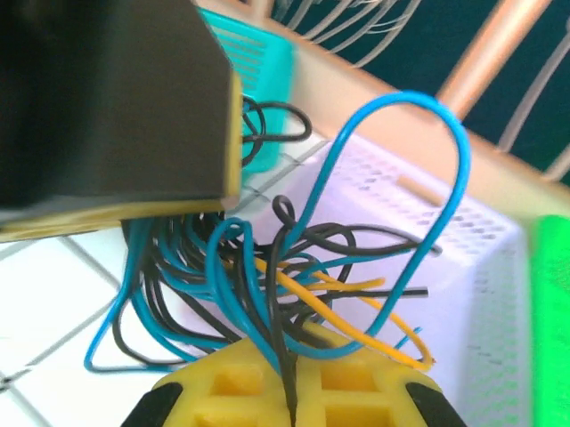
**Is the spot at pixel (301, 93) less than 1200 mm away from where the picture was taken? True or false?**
true

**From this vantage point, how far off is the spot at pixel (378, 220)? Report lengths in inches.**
19.0 in

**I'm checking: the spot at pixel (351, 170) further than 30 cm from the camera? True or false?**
true

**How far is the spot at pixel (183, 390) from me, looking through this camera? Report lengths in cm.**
6.2 cm

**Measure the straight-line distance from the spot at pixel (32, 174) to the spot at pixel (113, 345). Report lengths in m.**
0.276 m

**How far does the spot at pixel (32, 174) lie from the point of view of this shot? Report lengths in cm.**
4.4 cm

